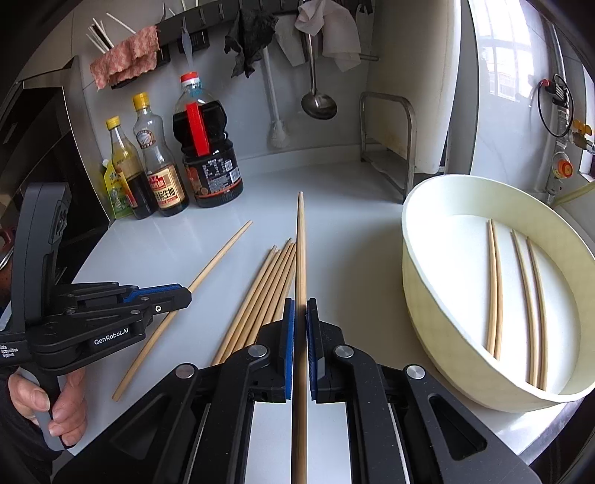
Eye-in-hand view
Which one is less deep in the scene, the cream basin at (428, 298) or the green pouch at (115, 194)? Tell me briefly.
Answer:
That would be the cream basin.
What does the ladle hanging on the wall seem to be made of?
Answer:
Shiny metal
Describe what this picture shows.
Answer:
A kitchen counter with wooden chopsticks, a cream basin holding more of them, sauce bottles by the wall, hanging utensils and cloths, and black grippers in the foreground.
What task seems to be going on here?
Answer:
Chopsticks are being moved between the counter and a cream basin using hand-held grippers.
